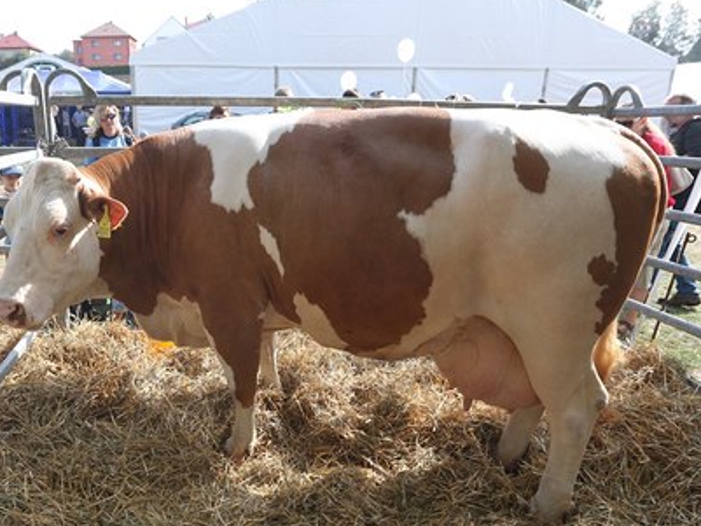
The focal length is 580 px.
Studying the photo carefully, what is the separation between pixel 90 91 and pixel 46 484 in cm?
253

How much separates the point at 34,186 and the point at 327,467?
2011 mm

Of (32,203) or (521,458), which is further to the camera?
(521,458)

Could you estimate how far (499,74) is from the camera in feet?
54.1

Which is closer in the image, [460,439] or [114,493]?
[114,493]

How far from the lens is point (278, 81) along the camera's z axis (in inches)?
607

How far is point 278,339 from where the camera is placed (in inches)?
167

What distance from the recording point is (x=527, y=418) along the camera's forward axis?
9.96 feet

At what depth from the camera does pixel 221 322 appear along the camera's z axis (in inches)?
113

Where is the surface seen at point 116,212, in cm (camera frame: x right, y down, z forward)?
(-109, -24, 261)

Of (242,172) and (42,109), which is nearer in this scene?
(242,172)

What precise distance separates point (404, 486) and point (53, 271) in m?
2.00

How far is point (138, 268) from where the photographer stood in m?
3.04

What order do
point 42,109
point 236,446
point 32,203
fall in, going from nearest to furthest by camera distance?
point 32,203 → point 236,446 → point 42,109

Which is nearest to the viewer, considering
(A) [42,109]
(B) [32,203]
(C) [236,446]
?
(B) [32,203]

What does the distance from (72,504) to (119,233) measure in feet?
4.29

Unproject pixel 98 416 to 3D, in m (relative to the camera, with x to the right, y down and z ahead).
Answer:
(-1.45, 0.88, 3.23)

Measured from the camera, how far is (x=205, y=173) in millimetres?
2818

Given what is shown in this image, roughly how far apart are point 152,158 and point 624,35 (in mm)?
17248

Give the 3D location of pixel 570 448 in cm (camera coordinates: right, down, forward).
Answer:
(100, 84, 268)

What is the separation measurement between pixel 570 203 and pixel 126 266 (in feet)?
7.23

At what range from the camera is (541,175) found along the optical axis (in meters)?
2.41

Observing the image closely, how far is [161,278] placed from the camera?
3.06 m
